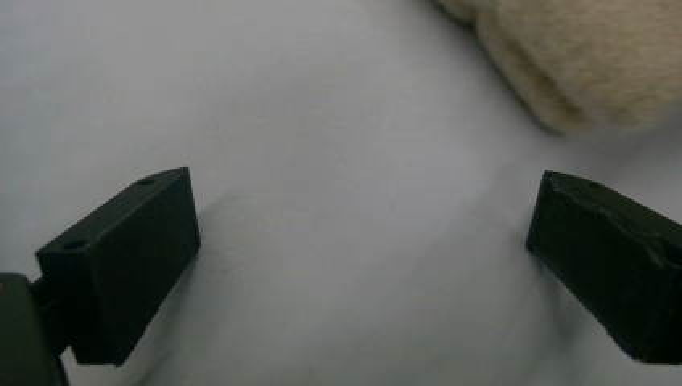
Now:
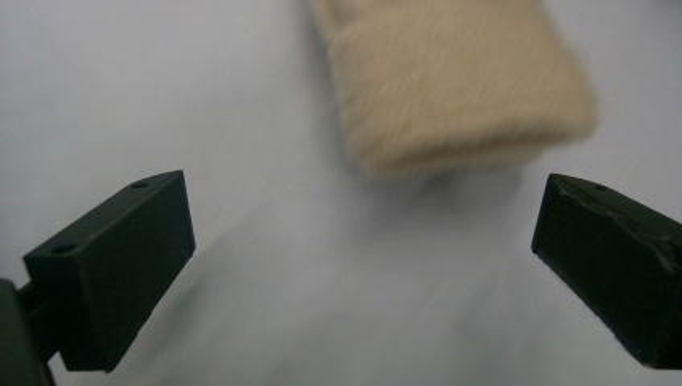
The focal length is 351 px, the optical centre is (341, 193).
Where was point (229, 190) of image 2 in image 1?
[249, 167]
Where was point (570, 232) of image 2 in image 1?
on the gripper
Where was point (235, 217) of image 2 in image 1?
[257, 198]
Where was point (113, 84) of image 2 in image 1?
[125, 56]
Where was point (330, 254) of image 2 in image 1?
[368, 239]
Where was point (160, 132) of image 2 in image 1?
[174, 106]
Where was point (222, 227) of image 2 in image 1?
[243, 209]
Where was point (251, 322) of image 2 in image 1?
[276, 318]
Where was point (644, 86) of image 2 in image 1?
out of view
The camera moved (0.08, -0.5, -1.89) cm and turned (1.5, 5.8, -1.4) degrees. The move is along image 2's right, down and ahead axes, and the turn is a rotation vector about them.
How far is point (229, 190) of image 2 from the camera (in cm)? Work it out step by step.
Same point in image 1: (249, 167)
Lens distortion: small
Corrected for the turn = (249, 167) rotated by (-1.5, -5.8, 1.4) degrees = (211, 173)
Shift in x = 211 − 229 = -18 px
Pixels from centre = 211 − 341 = -130 px
Depth = (focal length × move right − pixels from centre × move ahead) ÷ shift = (351 × 0.08 − (-130) × (-1.89)) ÷ (-18) = (28.08 − 245.7) ÷ (-18) = -217.62 ÷ (-18) = 12.1 cm
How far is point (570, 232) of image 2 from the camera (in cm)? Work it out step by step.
Same point in image 1: it moves with the camera, so can't triangulate
Depth by eye ≈ 6.4 cm
